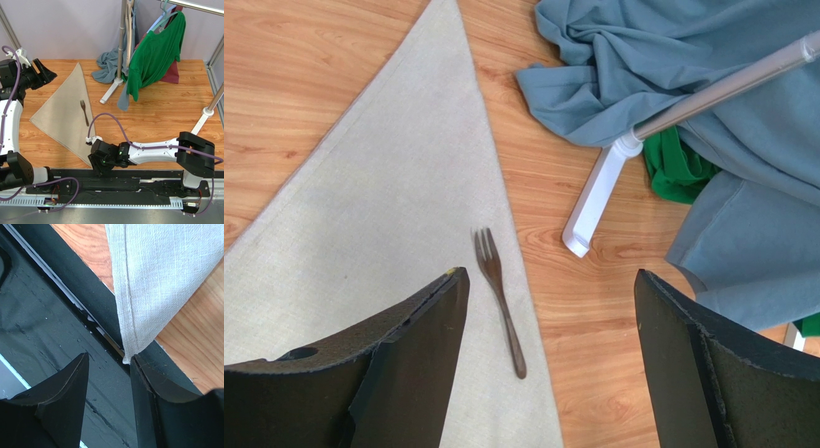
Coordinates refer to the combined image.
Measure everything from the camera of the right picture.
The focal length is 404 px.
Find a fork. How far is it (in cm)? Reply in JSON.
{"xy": [500, 303], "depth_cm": 43.6}
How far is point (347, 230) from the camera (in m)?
0.367
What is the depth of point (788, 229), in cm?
40.3
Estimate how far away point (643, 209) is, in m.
0.582
